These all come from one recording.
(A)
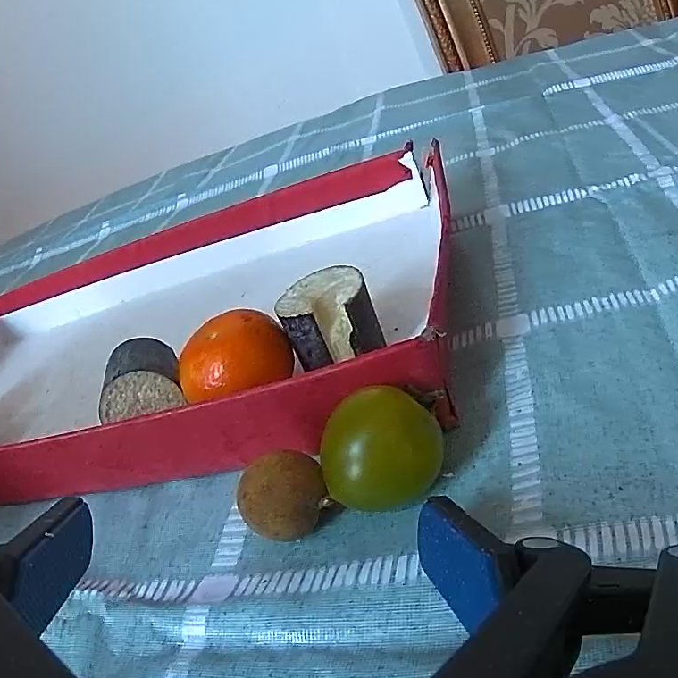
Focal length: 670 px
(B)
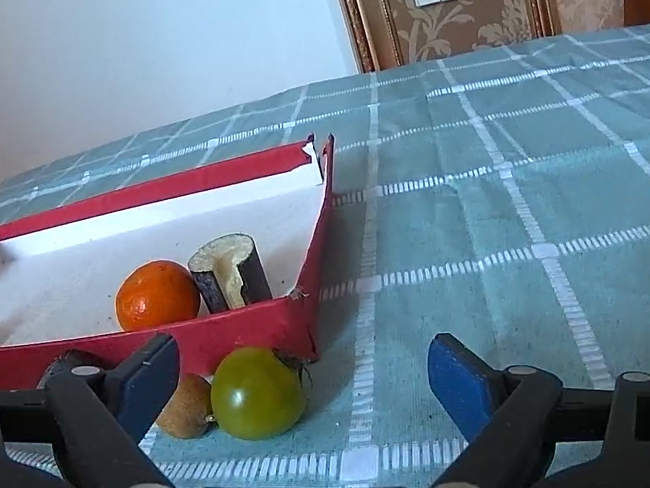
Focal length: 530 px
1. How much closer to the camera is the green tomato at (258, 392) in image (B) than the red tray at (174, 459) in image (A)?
2.4 inches
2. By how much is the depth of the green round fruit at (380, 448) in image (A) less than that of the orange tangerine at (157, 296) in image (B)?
2.6 inches
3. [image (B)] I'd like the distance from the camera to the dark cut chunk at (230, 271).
9.7 inches
